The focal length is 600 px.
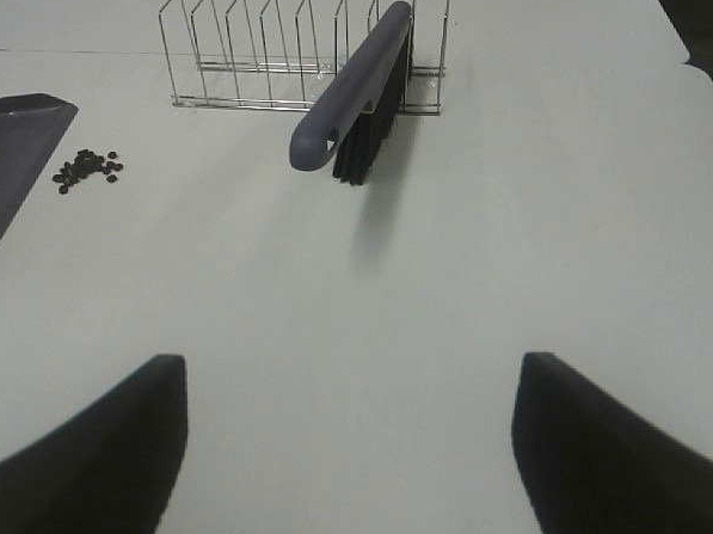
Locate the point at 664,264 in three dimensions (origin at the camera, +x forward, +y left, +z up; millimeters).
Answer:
(483, -245, 2)

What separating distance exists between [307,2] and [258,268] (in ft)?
1.660

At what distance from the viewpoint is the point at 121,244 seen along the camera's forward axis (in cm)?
52.0

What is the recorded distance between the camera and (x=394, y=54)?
0.554 m

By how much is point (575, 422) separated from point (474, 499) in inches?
11.60

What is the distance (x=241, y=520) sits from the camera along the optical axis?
0.361 meters

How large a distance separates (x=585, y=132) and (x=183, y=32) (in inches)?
20.59

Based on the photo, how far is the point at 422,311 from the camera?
0.460 metres

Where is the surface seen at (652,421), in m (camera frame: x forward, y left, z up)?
(0.395, -0.190, -0.099)

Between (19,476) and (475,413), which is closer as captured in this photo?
(19,476)

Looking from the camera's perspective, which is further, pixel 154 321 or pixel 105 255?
pixel 105 255

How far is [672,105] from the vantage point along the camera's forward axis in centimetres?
63.1

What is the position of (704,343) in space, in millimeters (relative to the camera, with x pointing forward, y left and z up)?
(433, -246, -54)

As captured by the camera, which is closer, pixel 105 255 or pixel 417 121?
pixel 105 255

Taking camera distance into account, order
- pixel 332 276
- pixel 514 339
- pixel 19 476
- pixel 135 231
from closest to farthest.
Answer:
pixel 19 476 < pixel 514 339 < pixel 332 276 < pixel 135 231

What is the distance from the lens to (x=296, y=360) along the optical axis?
43.4cm

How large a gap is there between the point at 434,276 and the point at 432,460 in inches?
6.01

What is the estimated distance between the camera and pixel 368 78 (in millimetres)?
483

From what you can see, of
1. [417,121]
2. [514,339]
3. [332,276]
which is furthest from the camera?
[417,121]

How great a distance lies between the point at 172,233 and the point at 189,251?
0.029 m

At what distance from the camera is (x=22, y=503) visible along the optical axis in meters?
0.070

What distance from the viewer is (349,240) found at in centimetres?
51.4

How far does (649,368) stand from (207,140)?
457 millimetres
